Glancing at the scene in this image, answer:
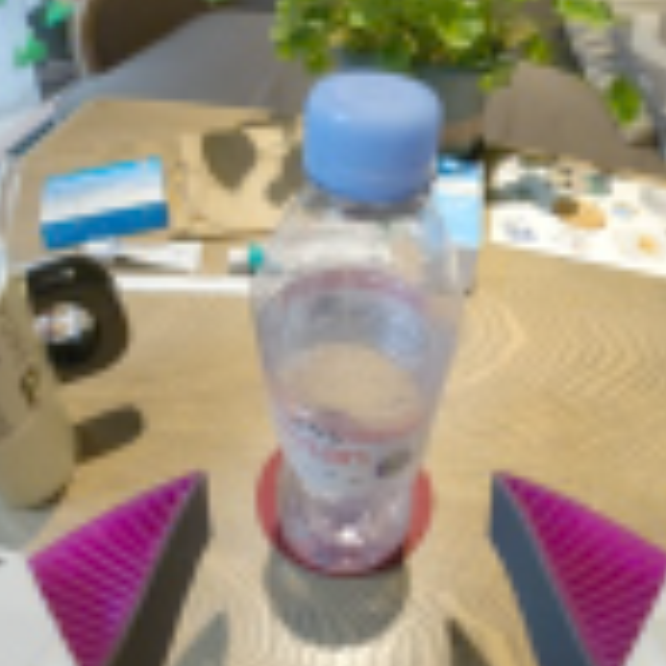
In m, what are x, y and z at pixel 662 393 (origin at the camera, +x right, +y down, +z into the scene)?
(0.216, 0.046, 0.345)

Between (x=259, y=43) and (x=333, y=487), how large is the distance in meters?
1.238

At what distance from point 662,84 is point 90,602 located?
50.17 inches

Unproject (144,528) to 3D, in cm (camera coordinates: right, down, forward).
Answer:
(-4.2, 4.4, 12.2)

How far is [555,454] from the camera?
0.317 m

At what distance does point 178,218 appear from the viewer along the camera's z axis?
1.497 feet

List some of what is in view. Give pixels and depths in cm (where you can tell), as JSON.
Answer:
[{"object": "clear plastic water bottle", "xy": [359, 353]}, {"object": "small red coaster", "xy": [413, 514]}, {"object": "blue-and-white box", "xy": [111, 198], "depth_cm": 43.4}]

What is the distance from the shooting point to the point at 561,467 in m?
0.310

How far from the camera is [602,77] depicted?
3.662ft

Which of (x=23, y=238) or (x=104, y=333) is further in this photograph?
(x=23, y=238)

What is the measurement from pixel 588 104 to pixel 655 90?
16.8 cm

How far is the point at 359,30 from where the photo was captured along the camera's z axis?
1.295 ft

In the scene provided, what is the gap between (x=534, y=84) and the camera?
117.9 centimetres

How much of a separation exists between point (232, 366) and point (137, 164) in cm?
21.9

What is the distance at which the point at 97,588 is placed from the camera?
3.82 inches

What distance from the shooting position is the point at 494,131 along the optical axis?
1.026m

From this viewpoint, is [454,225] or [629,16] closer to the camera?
[454,225]

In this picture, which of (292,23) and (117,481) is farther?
(292,23)
